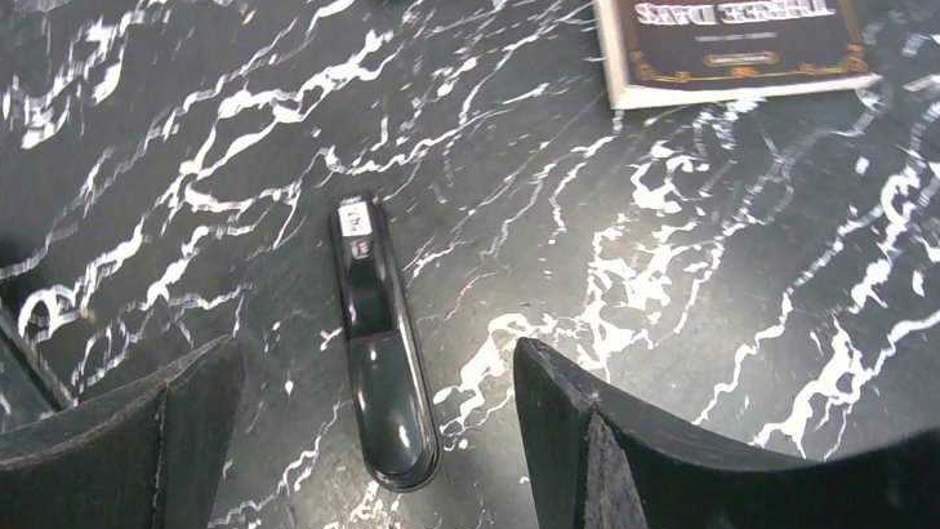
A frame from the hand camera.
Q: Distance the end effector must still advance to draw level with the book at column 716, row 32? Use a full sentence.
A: The book at column 716, row 32 lies ahead of the gripper tips, along the gripper axis, by 23.2 cm.
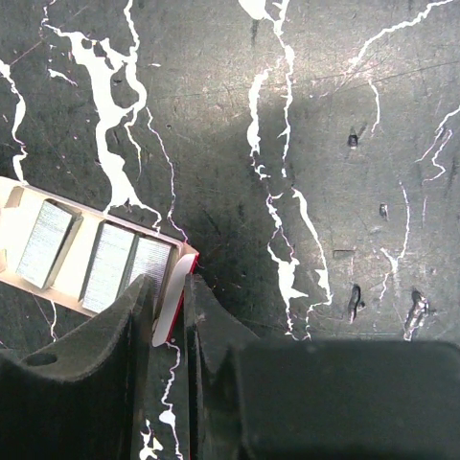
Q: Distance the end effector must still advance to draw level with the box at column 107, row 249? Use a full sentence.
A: The box at column 107, row 249 lies ahead of the gripper tips, along the gripper axis, by 1.2 cm.
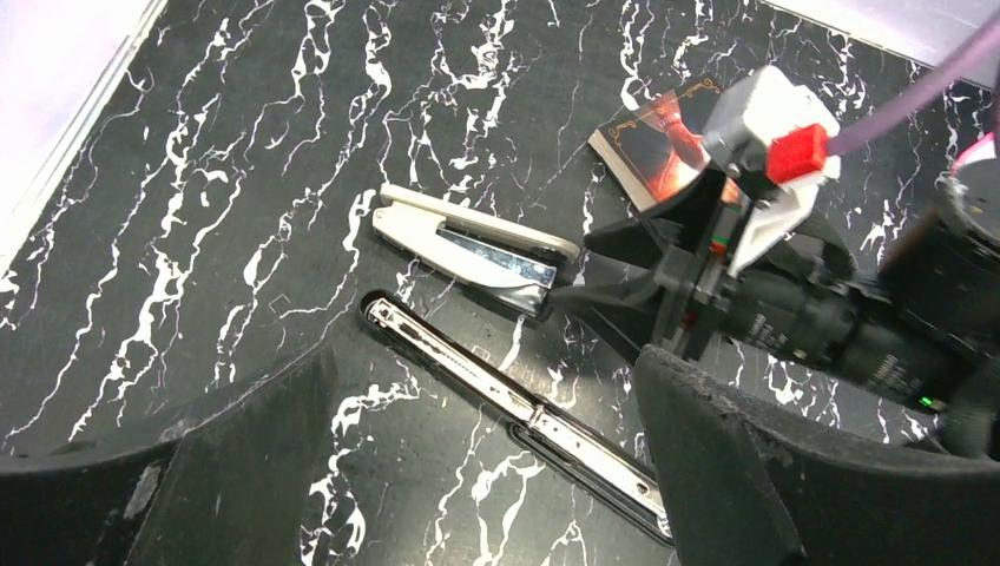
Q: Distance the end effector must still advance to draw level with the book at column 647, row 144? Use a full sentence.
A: The book at column 647, row 144 lies ahead of the gripper tips, along the gripper axis, by 28.5 cm.
